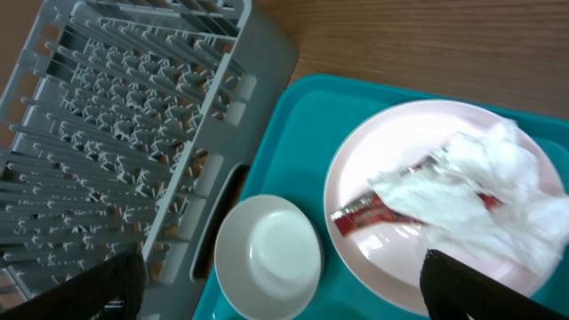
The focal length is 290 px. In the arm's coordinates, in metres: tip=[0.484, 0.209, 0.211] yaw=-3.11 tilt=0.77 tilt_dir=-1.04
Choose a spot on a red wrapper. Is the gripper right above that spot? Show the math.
Red wrapper: pixel (366, 213)
Spot straight below the gripper: (373, 239)
Error right in the picture: about 0.000 m
Error up in the picture: about 0.024 m
Picture right, in the arm's axes = (cos(yaw), sin(yaw)) = (cos(-3.11), sin(-3.11)) = (-1.000, -0.032)
Picture up, in the arm's axes = (-sin(yaw), cos(yaw)) = (0.032, -1.000)
Move = error right * picture right + error up * picture up = 0.000 * (-1.000, -0.032) + 0.024 * (0.032, -1.000) = (0.001, -0.024) m
New position = tip + move = (0.484, 0.209) + (0.001, -0.024) = (0.485, 0.185) m
Length of the move = sqrt(0.001^2 + (-0.024)^2) = 0.024 m
Lined up (within 0.02 m)? 0.024 >= 0.02, so no
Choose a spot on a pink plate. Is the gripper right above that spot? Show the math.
Pink plate: pixel (373, 160)
Spot straight below the gripper: (373, 239)
Error right in the picture: about 0.005 m
Error up in the picture: about 0.078 m
Picture right, in the arm's axes = (cos(yaw), sin(yaw)) = (cos(-3.11), sin(-3.11)) = (-1.000, -0.032)
Picture up, in the arm's axes = (-sin(yaw), cos(yaw)) = (0.032, -1.000)
Move = error right * picture right + error up * picture up = 0.005 * (-1.000, -0.032) + 0.078 * (0.032, -1.000) = (-0.003, -0.078) m
New position = tip + move = (0.484, 0.209) + (-0.003, -0.078) = (0.481, 0.131) m
Length of the move = sqrt((-0.003)^2 + (-0.078)^2) = 0.078 m
Lined up (within 0.02 m)? 0.078 >= 0.02, so no
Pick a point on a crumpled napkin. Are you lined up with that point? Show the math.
Crumpled napkin: pixel (484, 192)
Spot straight below the gripper: (373, 239)
Error right in the picture: about 0.092 m
Error up in the picture: about 0.039 m
Picture right, in the arm's axes = (cos(yaw), sin(yaw)) = (cos(-3.11), sin(-3.11)) = (-1.000, -0.032)
Picture up, in the arm's axes = (-sin(yaw), cos(yaw)) = (0.032, -1.000)
Move = error right * picture right + error up * picture up = 0.092 * (-1.000, -0.032) + 0.039 * (0.032, -1.000) = (-0.091, -0.042) m
New position = tip + move = (0.484, 0.209) + (-0.091, -0.042) = (0.393, 0.167) m
Length of the move = sqrt((-0.091)^2 + (-0.042)^2) = 0.100 m
Lined up (within 0.02 m)? 0.100 >= 0.02, so no
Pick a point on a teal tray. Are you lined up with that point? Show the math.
Teal tray: pixel (298, 116)
Spot straight below the gripper: (373, 239)
Error right in the picture: about -0.080 m
Error up in the picture: about 0.143 m
Picture right, in the arm's axes = (cos(yaw), sin(yaw)) = (cos(-3.11), sin(-3.11)) = (-1.000, -0.032)
Picture up, in the arm's axes = (-sin(yaw), cos(yaw)) = (0.032, -1.000)
Move = error right * picture right + error up * picture up = -0.080 * (-1.000, -0.032) + 0.143 * (0.032, -1.000) = (0.085, -0.140) m
New position = tip + move = (0.484, 0.209) + (0.085, -0.140) = (0.569, 0.069) m
Length of the move = sqrt(0.085^2 + (-0.140)^2) = 0.164 m
Lined up (within 0.02 m)? 0.164 >= 0.02, so no
